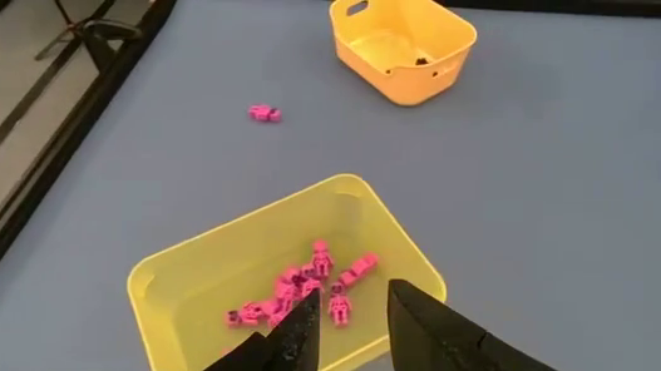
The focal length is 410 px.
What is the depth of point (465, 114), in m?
0.435
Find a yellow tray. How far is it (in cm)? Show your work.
Location: (390, 31)
Edges: (336, 52), (468, 52)
Size in the image = 468 − 336 = 132 px
Actual size ≈ 14.8 cm
Depth = focal length × actual size / size in the image = 410 × 14.8 / 132 = 46.0 cm
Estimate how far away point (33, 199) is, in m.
0.394
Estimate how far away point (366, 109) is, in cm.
44.8
